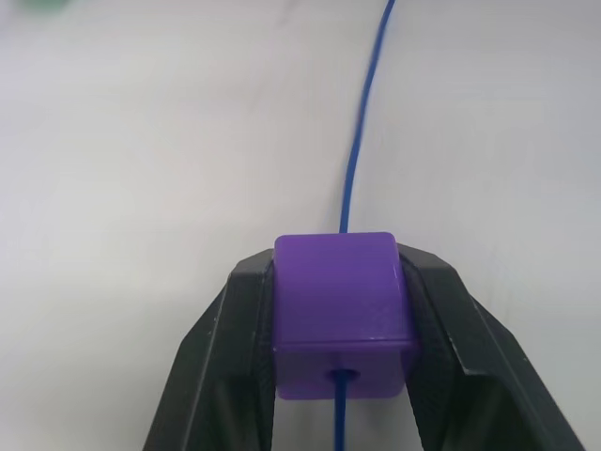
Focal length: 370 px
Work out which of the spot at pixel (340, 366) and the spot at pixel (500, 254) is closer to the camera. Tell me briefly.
The spot at pixel (340, 366) is nearer the lens.
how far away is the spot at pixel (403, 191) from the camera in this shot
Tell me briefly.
Roughly 12 cm from the viewpoint.
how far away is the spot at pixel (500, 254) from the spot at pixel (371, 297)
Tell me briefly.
approx 5 cm
